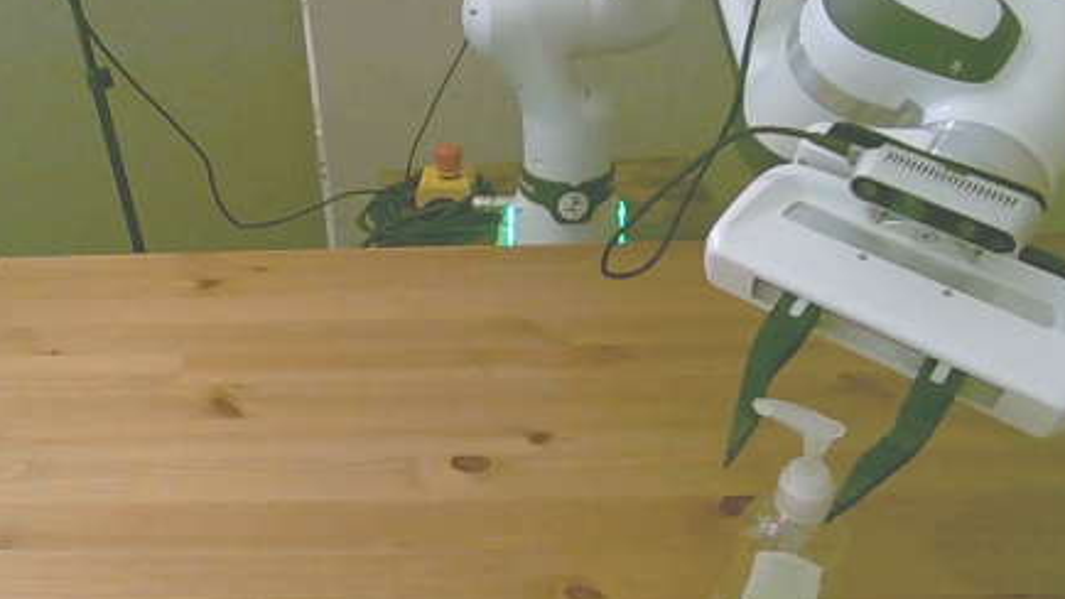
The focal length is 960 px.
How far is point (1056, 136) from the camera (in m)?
0.518
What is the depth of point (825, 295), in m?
0.504
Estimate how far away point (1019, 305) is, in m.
0.482
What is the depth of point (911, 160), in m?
0.512
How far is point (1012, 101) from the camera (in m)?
0.520
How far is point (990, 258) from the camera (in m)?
0.496
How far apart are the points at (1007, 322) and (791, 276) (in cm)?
10.3
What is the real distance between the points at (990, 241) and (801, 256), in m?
0.095
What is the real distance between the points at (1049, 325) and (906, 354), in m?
0.065
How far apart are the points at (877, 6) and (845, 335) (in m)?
0.181
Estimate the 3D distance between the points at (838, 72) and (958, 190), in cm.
10.0
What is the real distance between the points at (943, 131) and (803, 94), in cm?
8.6
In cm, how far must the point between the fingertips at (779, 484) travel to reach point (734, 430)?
3.3
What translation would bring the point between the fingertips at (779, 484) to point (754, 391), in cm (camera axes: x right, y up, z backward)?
-0.6, 4.5, -1.7
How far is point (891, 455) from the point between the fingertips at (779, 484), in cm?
5.3
